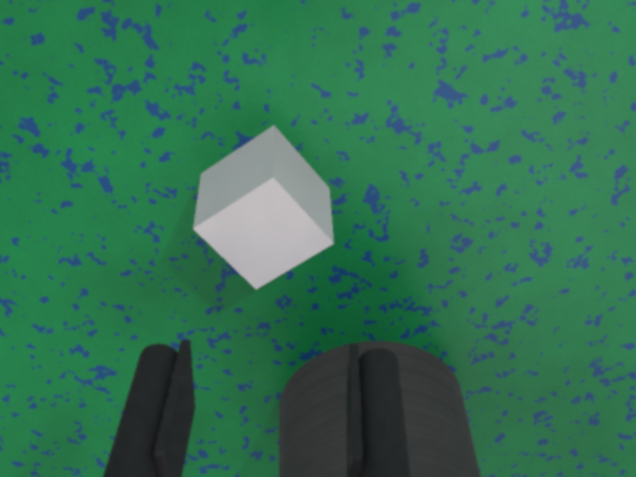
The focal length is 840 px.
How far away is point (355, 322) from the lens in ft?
0.994

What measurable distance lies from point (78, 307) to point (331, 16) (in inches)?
5.37

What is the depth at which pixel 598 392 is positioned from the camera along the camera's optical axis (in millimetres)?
330

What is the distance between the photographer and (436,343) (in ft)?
1.020

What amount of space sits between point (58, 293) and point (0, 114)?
0.229ft

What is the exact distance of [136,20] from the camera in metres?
0.231

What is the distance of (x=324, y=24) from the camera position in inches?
9.20

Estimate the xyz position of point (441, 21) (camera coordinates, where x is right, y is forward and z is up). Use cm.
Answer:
(3.4, 23.4, 6.1)

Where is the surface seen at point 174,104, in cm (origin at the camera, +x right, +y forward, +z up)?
(-4.2, 24.7, 3.9)

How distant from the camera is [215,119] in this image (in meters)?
0.251

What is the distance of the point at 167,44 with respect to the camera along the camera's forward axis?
236 millimetres

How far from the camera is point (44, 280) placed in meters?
0.286
